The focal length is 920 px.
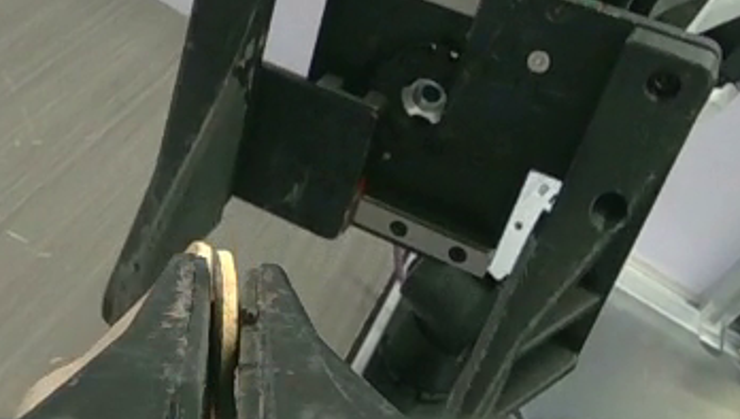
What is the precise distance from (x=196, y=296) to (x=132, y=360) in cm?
2.2

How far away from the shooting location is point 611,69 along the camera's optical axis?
245 mm

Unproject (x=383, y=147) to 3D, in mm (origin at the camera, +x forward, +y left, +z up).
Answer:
(290, -3, 19)

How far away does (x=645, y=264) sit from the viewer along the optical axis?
3.272ft

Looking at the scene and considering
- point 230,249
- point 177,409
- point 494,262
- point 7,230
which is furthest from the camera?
point 230,249

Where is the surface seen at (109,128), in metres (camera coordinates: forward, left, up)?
(0.816, 0.239, 0.074)

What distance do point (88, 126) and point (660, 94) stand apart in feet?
2.16

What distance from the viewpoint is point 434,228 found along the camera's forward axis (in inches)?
11.49

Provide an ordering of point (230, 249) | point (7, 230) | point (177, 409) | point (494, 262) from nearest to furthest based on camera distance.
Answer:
point (177, 409), point (494, 262), point (7, 230), point (230, 249)

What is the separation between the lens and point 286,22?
0.98m

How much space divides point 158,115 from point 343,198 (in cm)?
60.5

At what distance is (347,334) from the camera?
0.77m

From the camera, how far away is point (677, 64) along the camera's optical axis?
0.23 metres

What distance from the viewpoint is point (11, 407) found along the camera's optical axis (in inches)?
23.41

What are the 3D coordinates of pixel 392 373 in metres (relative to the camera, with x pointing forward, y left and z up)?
(0.745, -0.015, -0.129)

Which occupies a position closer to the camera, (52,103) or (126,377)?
(126,377)

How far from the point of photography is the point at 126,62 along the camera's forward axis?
2.915 feet

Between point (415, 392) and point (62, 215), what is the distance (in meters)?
0.31

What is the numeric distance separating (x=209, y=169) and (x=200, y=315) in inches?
5.96

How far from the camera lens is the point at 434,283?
0.67 m

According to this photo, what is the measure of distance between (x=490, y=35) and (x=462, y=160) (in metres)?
0.04

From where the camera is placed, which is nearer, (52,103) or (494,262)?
(494,262)

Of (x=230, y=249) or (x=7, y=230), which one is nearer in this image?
(x=7, y=230)
